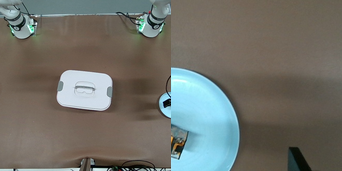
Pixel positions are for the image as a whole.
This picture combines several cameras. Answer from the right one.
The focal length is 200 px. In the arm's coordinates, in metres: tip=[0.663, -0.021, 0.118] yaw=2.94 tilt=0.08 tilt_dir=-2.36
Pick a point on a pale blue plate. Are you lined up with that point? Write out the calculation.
Pale blue plate: pixel (194, 105)
Going straight down, the gripper lands at: (230, 125)
Offset right in the picture ≈ -0.051 m
Offset up in the picture ≈ 0.026 m
Picture right, in the arm's axes = (cos(yaw), sin(yaw)) = (cos(2.94), sin(2.94)) = (-0.980, 0.200)
Picture up, in the arm's axes = (-sin(yaw), cos(yaw)) = (-0.200, -0.980)
Move = offset right · picture right + offset up · picture up = -0.051 · (-0.980, 0.200) + 0.026 · (-0.200, -0.980) = (0.045, -0.036) m
Target = tip + move = (0.663, -0.021) + (0.045, -0.036) = (0.708, -0.057) m
Distance to move = √(0.045² + (-0.036)²) = 0.058 m
Lined up (within 0.02 m)? 0.058 ≥ 0.02, so no
